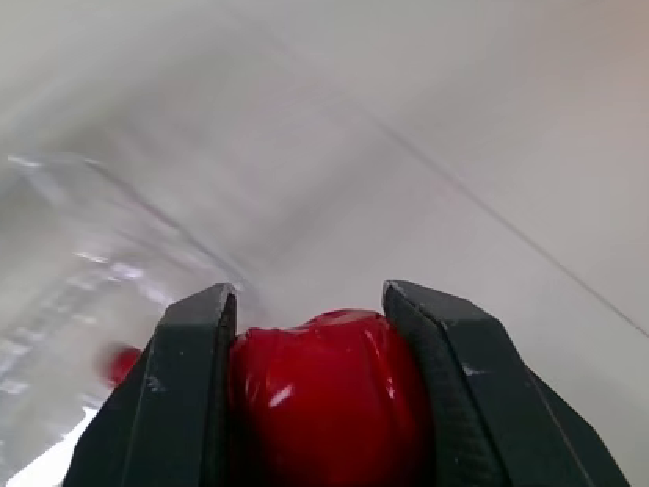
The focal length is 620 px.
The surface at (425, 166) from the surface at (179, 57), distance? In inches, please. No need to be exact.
7 in
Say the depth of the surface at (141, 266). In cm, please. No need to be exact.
30 cm
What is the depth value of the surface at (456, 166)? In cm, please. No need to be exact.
32 cm
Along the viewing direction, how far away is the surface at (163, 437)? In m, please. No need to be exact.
0.06 m
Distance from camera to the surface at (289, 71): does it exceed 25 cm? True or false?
true
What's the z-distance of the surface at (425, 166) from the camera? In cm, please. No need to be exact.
32 cm
